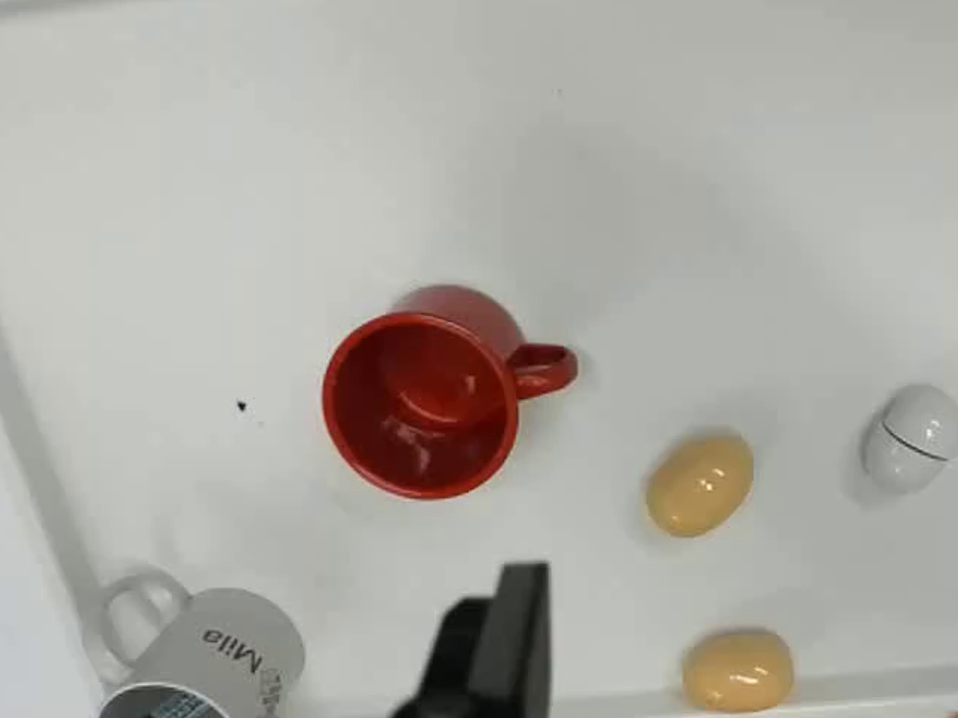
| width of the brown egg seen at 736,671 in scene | 2.5 inches |
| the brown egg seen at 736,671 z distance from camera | 24.2 inches |
